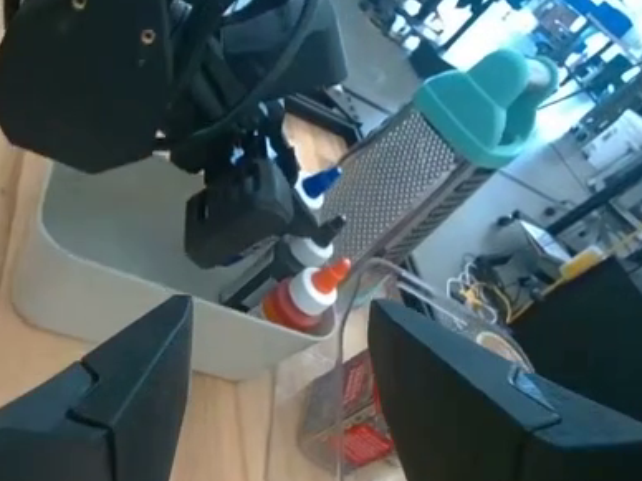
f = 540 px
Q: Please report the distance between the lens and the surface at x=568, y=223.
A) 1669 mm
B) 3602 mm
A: B
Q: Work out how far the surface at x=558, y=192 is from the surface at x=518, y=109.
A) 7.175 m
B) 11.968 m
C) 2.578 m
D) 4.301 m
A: D
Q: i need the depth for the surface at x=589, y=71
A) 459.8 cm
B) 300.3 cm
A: A
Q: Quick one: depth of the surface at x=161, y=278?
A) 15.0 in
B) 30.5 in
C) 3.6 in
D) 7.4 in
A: A
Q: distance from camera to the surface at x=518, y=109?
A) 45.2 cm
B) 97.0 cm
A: A
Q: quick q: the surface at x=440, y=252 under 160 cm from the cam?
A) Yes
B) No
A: B
